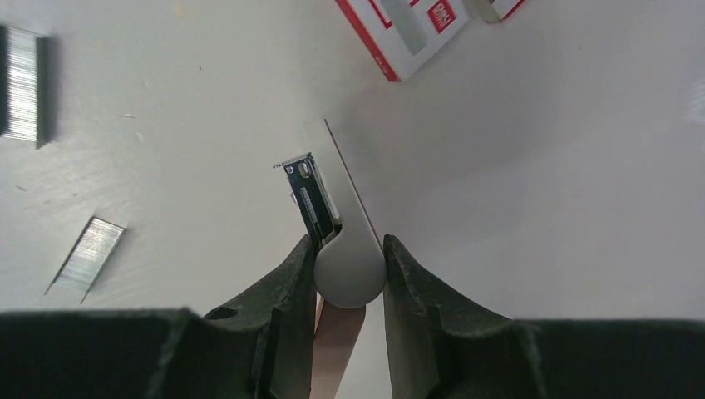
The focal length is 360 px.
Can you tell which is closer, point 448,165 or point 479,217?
point 448,165

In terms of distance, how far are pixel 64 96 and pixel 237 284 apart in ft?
0.328

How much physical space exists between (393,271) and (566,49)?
15.3cm

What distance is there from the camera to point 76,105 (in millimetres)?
121

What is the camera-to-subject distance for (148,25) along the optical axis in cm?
11.8

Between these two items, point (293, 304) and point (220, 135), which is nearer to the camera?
point (293, 304)

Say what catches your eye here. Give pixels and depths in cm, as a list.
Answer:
- red-and-white box (407, 29): 13.5 cm
- staples (85, 253): 14.0 cm
- small stapler (352, 253): 11.8 cm

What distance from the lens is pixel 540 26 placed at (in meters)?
0.167

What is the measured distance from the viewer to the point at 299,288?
0.090 m

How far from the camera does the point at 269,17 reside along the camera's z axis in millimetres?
129

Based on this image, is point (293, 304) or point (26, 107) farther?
point (26, 107)

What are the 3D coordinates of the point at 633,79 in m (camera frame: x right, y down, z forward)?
(0.158, -0.068, 0.201)

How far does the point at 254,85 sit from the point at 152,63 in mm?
35

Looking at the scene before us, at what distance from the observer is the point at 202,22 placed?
0.123 m

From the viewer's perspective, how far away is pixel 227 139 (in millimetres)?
142

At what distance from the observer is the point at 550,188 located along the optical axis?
0.703ft

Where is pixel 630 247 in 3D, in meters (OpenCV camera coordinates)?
(0.210, 0.036, 0.270)

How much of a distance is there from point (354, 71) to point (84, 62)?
0.310 feet
